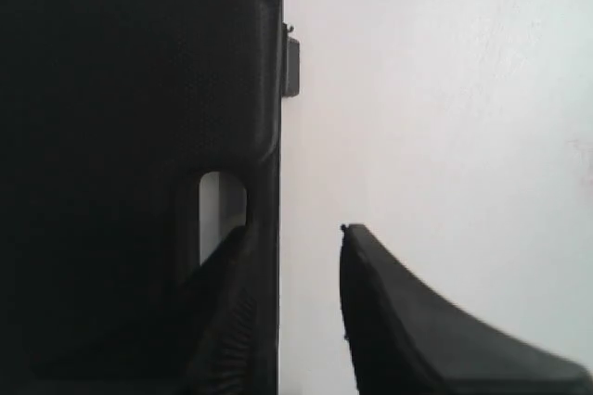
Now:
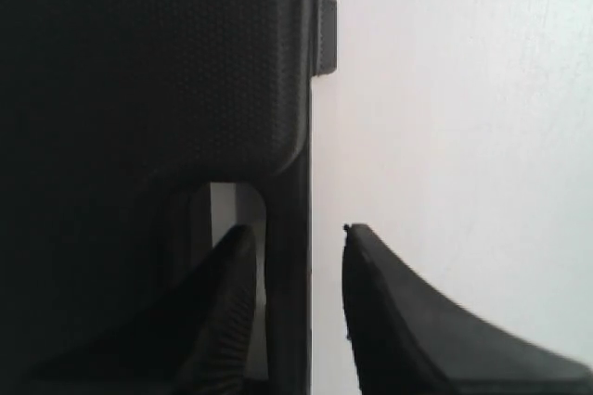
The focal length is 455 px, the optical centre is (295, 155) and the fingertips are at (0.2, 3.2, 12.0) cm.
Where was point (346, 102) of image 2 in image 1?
[308, 118]
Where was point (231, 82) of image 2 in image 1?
[223, 95]
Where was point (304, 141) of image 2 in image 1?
[277, 142]
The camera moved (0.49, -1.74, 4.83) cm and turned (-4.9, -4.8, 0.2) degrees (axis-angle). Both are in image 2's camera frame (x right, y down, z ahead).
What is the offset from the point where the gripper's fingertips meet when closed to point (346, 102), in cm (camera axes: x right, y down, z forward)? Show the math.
In image 1: (308, 118)
Lens distortion: small
With the camera's turn undone = (308, 118) rotated by (4.9, 4.8, -0.2) degrees = (347, 78)
Disparity in y = 78 - 102 = -24 px
Pixels from centre = 78 - 155 = -77 px
Depth = (focal length * move down - pixels from centre * move ahead) / disparity = (455 * (-1.74) - (-77) * 4.83) / (-24) = (-791.7 - (-371.91)) / (-24) = -419.79 / (-24) = 17.5 cm
Right of the camera = (x - centre x) * depth / focal length = (346 - 295) * 17.5 / 455 = 2.0 cm
Down from the camera = (y - centre y) * depth / focal length = (102 - 155) * 17.5 / 455 = -2.0 cm
From the fingertips = (right, down, depth) - fingertips = (2.0, -2.0, 17.5) - (0.2, 3.2, 12.0) = (1.8, -5.2, 5.5) cm
If I closed now, would that point be between the fingertips? no
